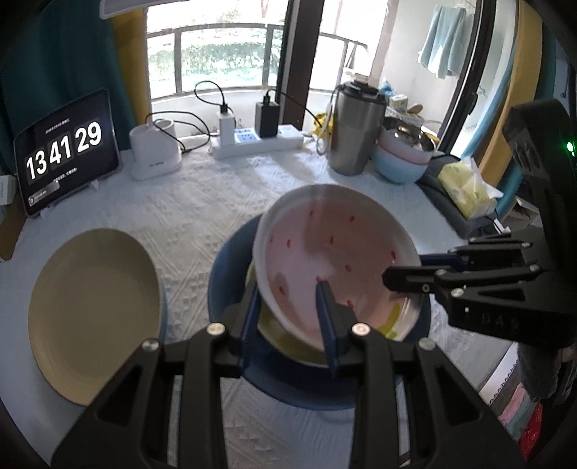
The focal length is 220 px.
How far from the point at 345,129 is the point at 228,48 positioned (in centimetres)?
173.5

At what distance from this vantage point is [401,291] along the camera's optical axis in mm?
131

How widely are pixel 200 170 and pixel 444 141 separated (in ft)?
3.462

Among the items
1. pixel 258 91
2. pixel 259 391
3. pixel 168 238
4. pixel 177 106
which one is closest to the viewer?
pixel 259 391

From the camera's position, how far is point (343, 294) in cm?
16.8

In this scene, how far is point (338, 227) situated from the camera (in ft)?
0.578

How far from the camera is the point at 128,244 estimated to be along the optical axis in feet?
0.627

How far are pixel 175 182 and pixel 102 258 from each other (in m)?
0.176

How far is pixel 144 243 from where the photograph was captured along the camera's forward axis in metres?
0.237

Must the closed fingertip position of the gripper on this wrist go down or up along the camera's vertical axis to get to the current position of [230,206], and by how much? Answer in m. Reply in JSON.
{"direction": "up", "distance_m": 0.071}

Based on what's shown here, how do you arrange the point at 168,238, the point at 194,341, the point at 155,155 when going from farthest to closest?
the point at 155,155 > the point at 168,238 > the point at 194,341

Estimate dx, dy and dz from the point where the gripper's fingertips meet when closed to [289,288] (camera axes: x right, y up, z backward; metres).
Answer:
(0.002, -0.006, -0.027)

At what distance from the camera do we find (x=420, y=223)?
1.054 feet

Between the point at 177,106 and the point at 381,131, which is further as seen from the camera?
the point at 177,106

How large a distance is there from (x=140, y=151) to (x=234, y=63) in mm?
1685

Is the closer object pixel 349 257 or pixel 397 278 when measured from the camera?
pixel 397 278

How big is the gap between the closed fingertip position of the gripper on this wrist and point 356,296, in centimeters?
6.9

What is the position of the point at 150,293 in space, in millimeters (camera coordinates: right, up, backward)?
(-132, -58, -179)

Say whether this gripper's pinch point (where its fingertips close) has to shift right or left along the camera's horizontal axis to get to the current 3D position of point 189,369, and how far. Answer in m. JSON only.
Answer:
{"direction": "left", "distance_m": 0.031}

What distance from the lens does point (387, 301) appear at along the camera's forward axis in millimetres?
146

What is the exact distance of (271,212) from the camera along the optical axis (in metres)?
0.137

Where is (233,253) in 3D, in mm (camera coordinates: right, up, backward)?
(-39, -15, -157)

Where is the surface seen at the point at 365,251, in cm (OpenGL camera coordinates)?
(6.5, -1.5, -17.4)

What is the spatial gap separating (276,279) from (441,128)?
44.19 inches

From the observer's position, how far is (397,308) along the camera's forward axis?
0.133 metres

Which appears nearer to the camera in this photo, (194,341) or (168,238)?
(194,341)

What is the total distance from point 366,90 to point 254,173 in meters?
0.234
